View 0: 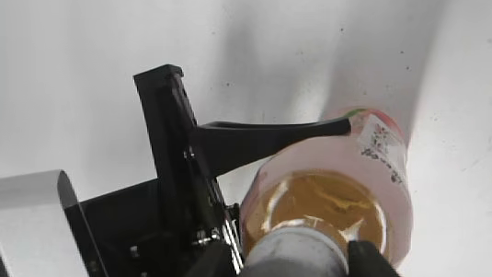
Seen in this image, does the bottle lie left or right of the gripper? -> Right
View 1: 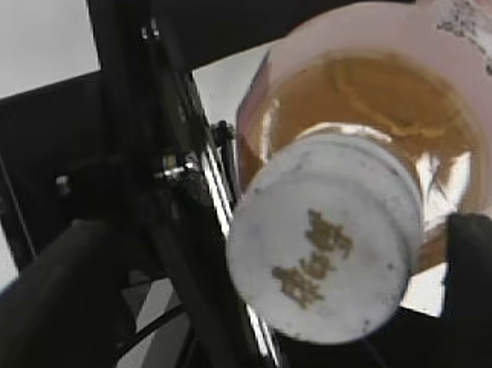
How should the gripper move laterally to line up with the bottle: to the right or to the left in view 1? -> Right
